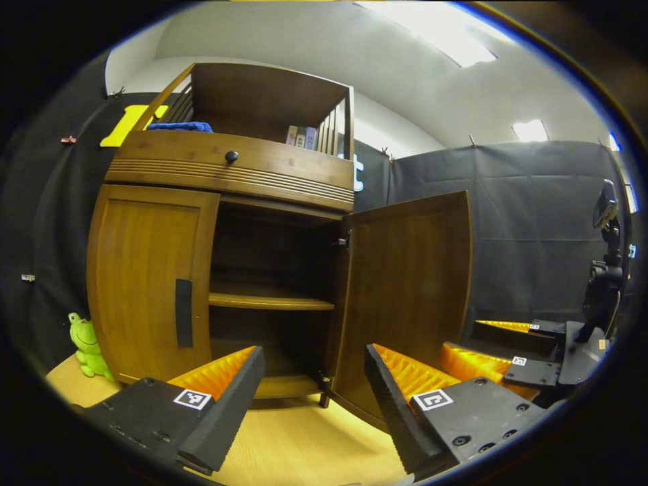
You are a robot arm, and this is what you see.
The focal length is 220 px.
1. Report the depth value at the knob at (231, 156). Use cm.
Roughly 38.4 cm
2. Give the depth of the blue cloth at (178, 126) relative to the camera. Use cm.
Roughly 38.5 cm
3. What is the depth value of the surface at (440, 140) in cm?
Roughly 227.1 cm
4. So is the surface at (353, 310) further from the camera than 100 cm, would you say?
No
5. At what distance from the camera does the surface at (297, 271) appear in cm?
Roughly 81.6 cm
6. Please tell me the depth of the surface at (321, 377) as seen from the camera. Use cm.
Roughly 47.4 cm
